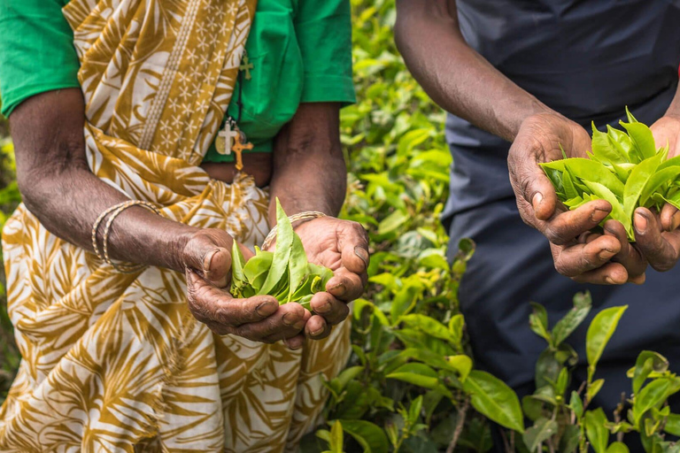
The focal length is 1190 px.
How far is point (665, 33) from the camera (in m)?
1.346
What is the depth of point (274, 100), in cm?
125.0
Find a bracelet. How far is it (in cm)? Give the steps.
Position in the image: (107, 232)
Edge pixels: (108, 264), (127, 201)
Apparent size = sqrt((127 - 108)**2 + (264 - 201)**2) = 66 px
True size ~ 6.4 cm
Distance = focal length * true size / apparent size = 1190 * 6.4 / 66 = 115.4 cm
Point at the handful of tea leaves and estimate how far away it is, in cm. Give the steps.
Position in the image: (279, 269)
Edge pixels: (231, 267), (332, 271)
Apparent size = sqrt((332 - 231)**2 + (271 - 267)**2) = 101 px
True size ~ 9.2 cm
Distance = focal length * true size / apparent size = 1190 * 9.2 / 101 = 108.4 cm
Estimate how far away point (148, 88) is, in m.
1.213
